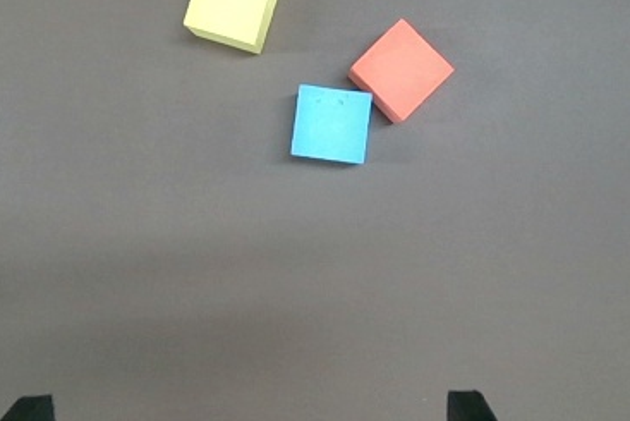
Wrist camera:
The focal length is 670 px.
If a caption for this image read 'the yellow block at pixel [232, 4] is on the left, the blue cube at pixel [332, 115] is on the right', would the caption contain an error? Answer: no
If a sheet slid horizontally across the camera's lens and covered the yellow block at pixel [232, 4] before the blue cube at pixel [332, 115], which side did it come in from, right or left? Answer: left
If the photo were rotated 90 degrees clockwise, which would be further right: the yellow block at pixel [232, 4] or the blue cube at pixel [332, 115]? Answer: the yellow block
